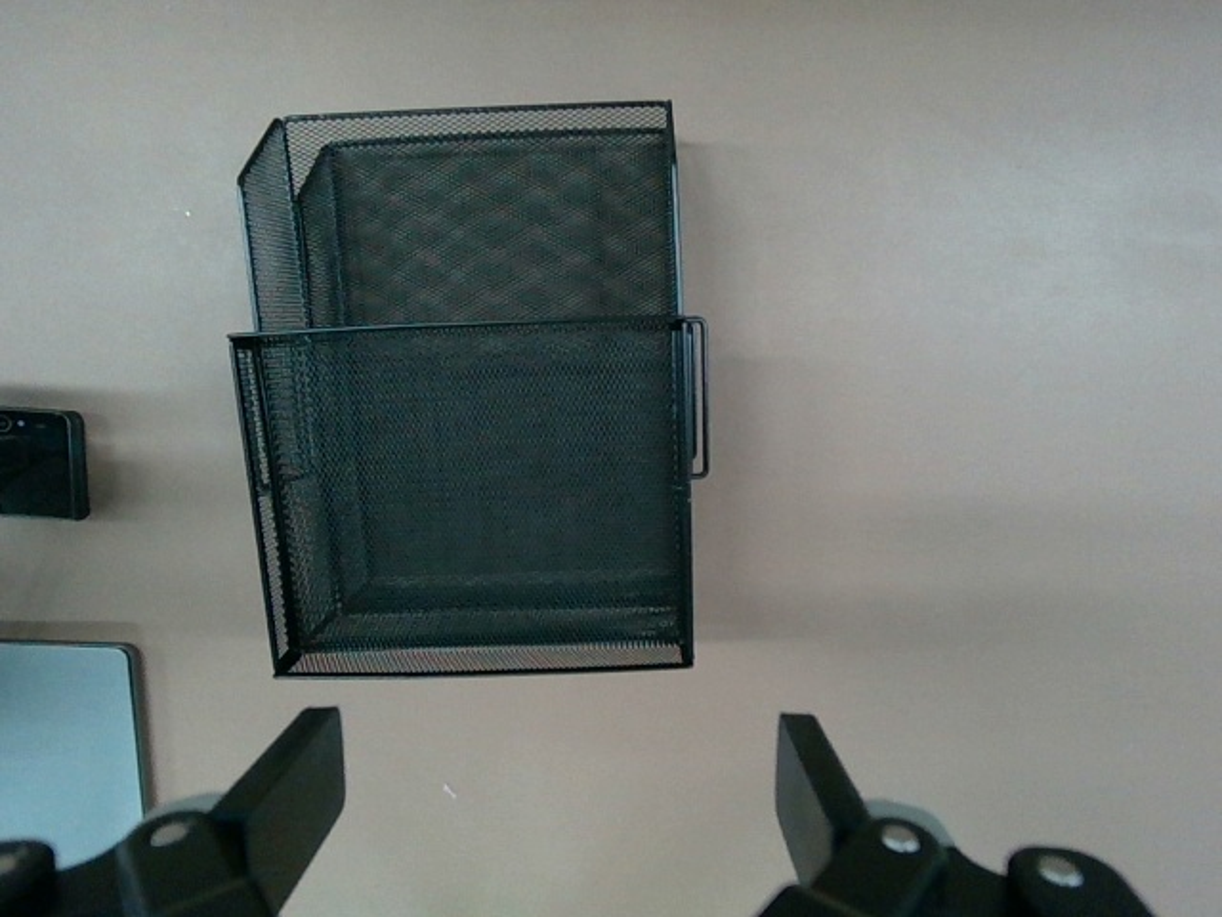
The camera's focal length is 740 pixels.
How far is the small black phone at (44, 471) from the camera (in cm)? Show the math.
Physical size ≈ 8.2 cm
Edge pixels: (44, 409), (44, 516)
Size in pixels = 516 - 409 = 107 px
Distance = focal length · physical size / size in pixels = 740 · 8.2 / 107 = 56.7 cm
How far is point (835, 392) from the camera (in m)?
0.54
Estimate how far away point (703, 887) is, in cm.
61.5
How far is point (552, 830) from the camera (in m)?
0.61
